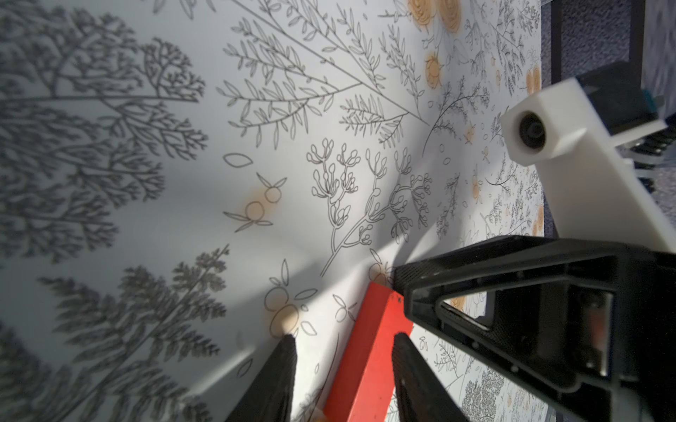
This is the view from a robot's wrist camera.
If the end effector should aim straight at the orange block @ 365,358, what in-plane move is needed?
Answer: Right: 0.011 metres / down: 0.019 metres
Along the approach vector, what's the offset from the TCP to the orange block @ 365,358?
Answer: 0.007 metres
